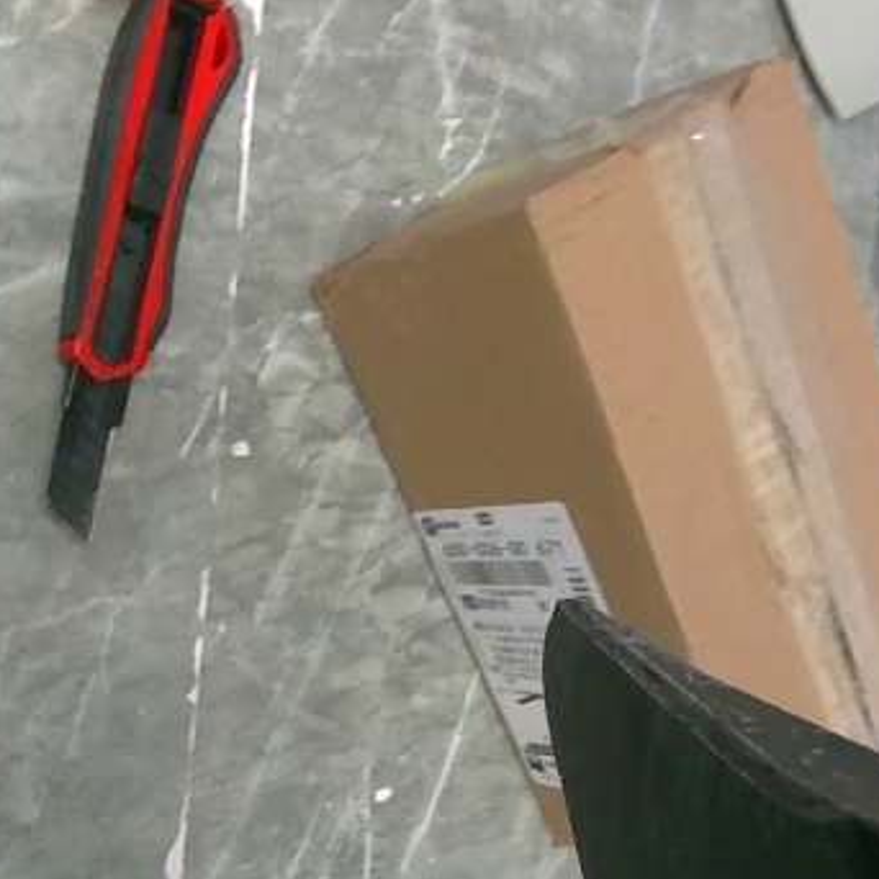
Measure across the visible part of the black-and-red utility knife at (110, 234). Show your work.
True span ≈ 3.1 cm
Edge pixels: (75, 225), (174, 253)
Span in pixels = √((174 − 75)² + (253 − 225)²) = 103 px
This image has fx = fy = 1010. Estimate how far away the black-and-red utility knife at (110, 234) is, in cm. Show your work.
Depth = focal length × true span ÷ span in pixels = 1010 × 3.1 ÷ 103 = 30.4 cm
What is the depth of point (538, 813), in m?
0.427
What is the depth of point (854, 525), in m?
0.378
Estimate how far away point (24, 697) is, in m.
0.304
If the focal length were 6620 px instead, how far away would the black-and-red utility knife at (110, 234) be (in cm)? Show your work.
Depth = focal length × true span ÷ span in pixels = 6620 × 3.1 ÷ 103 = 199.2 cm
